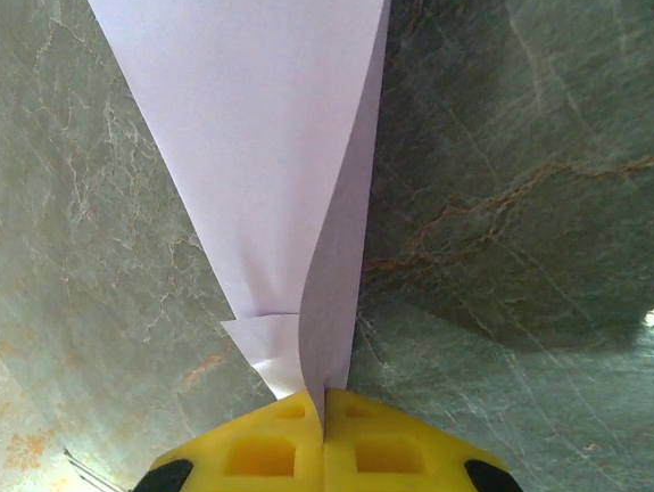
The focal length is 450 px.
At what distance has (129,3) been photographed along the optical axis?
10.9cm

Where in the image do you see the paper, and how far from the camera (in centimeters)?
(267, 134), 10.2 centimeters

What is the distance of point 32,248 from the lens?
261 mm

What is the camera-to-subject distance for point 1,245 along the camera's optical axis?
0.976 ft

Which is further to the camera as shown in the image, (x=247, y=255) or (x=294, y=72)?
(x=247, y=255)

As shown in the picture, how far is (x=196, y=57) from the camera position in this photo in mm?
103

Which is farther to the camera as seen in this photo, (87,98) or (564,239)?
(87,98)

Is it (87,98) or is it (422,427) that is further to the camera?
(87,98)

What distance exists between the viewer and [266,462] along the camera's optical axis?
2.88 inches

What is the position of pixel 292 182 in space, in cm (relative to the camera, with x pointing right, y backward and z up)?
(-0.8, -10.4, 1.5)

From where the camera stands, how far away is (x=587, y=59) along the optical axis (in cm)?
6.1

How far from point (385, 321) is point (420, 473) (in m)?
0.046

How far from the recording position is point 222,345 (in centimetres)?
17.2

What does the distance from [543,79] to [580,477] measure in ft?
0.282

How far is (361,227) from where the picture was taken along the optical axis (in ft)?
0.321

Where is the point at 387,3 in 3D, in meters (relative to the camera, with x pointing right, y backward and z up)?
(0.010, -0.073, 0.040)

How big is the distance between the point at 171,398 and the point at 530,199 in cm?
22.0

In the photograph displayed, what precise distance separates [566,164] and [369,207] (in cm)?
4.0
